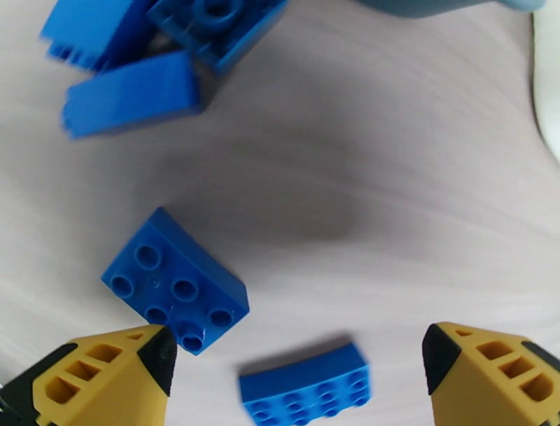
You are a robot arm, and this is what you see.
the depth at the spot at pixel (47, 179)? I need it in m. 0.086 m
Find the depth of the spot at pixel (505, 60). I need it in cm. 12.3 cm
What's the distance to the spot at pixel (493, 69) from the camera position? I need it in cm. 12.2 cm
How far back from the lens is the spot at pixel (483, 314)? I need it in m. 0.162 m
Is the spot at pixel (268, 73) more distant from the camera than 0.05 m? yep
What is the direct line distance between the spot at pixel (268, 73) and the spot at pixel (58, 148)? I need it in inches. 3.4 in
